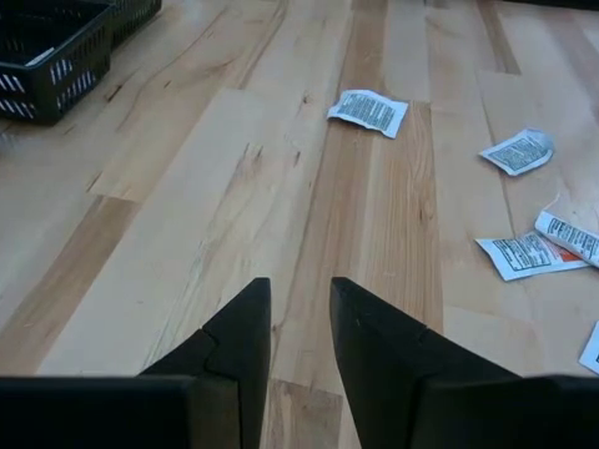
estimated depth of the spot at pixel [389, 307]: 9 cm
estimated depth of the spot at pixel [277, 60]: 39 cm
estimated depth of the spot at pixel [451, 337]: 20 cm
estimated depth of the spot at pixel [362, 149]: 30 cm
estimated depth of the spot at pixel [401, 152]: 30 cm
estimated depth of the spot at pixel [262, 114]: 32 cm
